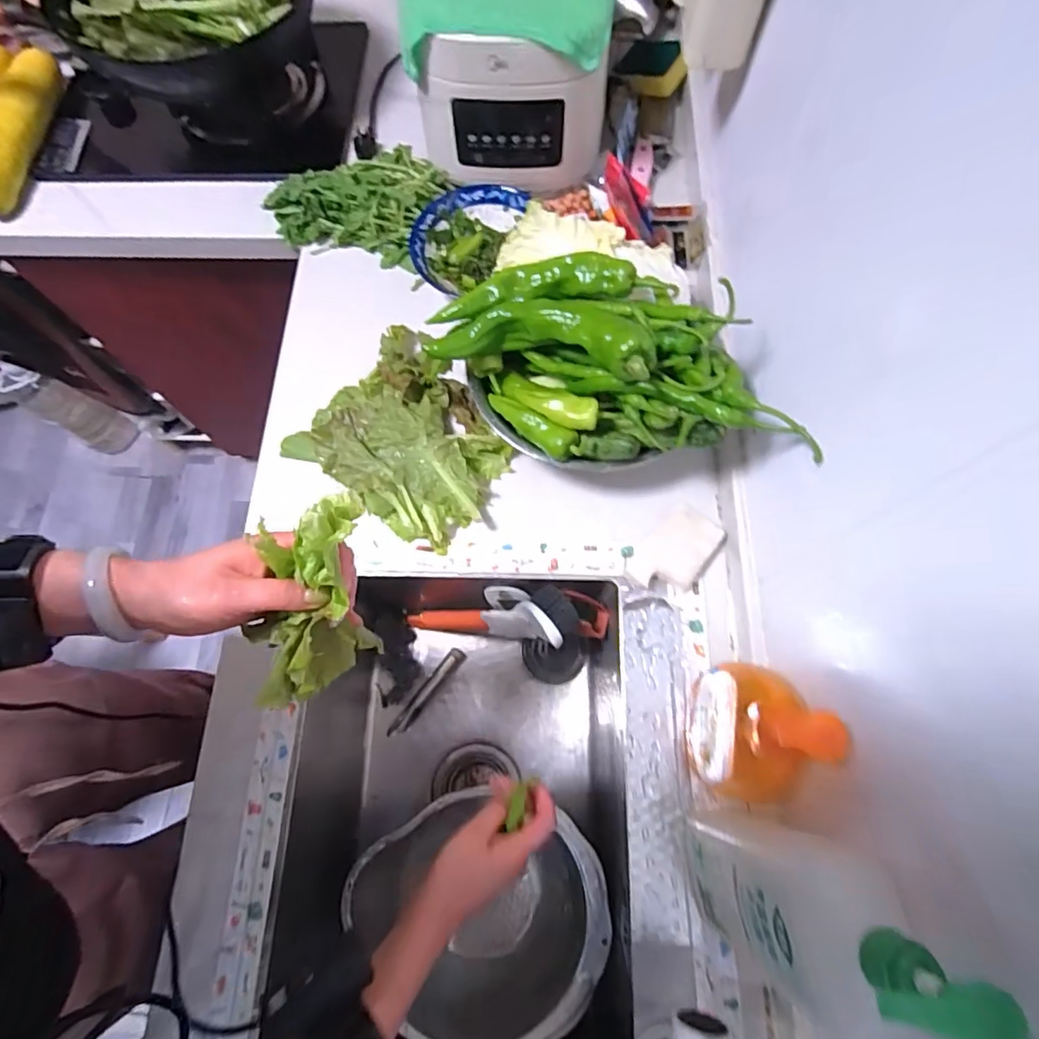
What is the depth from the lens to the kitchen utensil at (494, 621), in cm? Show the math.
Opposite edges: (407, 617), (563, 638)
Physical size across the line of sight ≈ 18.6 cm
Size in pixels = √((563 - 407)² + (638 - 617)²) = 157 px
Focal length ≈ 560 px
Distance = focal length × physical size / size in pixels = 560 × 18.6 / 157 = 66.3 cm
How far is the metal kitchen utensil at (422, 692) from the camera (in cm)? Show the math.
Opposite edges: (461, 650), (389, 736)
Physical size across the line of sight ≈ 14.5 cm
Size in pixels = √((461 - 389)² + (736 - 650)²) = 112 px
Distance = focal length × physical size / size in pixels = 560 × 14.5 / 112 = 72.5 cm
